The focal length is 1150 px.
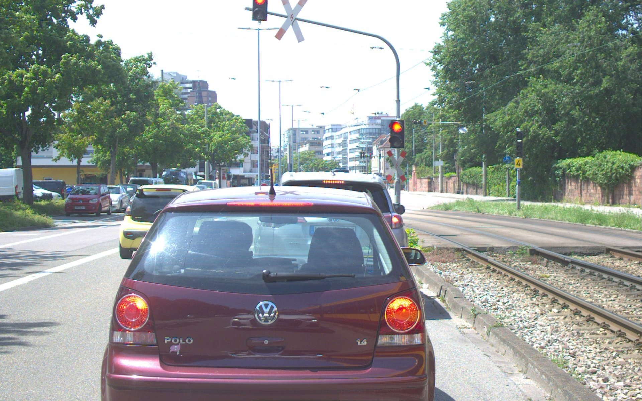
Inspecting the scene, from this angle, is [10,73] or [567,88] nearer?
[10,73]

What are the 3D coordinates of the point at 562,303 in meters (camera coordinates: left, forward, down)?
(-3.07, 14.42, 1.34)

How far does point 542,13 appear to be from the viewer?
2836 inches

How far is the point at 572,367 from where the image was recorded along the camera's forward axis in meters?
9.11

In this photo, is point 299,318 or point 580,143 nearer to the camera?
point 299,318

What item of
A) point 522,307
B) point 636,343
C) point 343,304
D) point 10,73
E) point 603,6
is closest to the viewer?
point 343,304

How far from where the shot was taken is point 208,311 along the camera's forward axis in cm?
519

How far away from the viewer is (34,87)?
5169 centimetres

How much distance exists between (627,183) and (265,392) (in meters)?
52.0

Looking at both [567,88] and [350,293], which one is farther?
[567,88]

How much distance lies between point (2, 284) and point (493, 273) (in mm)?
8031

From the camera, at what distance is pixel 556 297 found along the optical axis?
15.1m

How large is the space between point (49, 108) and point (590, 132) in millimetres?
32483

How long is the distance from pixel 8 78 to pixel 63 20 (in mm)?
4715

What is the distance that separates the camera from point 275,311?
5.13 metres

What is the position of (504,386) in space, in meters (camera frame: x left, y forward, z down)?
(-1.42, 8.77, 1.44)

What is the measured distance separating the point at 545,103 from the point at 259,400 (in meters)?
64.9

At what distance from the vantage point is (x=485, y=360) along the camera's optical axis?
9.96 metres

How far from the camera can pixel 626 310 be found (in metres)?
14.0

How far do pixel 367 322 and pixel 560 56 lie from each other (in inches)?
2910

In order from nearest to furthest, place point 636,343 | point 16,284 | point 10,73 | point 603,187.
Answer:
point 636,343
point 16,284
point 10,73
point 603,187

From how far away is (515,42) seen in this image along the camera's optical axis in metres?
77.2

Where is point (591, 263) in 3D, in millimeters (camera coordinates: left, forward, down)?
(-4747, 19991, 1162)
